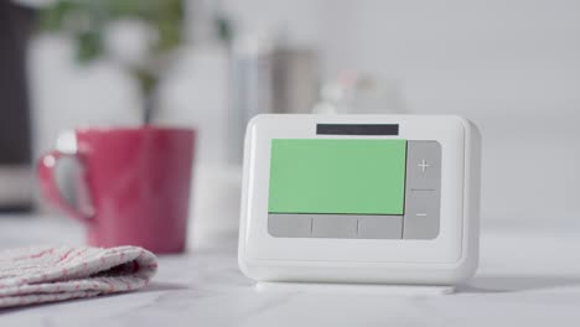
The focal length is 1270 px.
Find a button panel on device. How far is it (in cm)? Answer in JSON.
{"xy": [335, 226], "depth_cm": 72.2}
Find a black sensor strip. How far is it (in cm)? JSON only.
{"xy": [357, 129], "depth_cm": 74.3}
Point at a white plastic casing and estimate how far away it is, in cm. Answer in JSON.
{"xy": [364, 252], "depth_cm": 71.2}
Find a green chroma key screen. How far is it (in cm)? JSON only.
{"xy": [337, 176], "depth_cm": 73.9}
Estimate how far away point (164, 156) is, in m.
0.885
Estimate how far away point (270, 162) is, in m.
0.741
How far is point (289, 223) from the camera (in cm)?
72.4
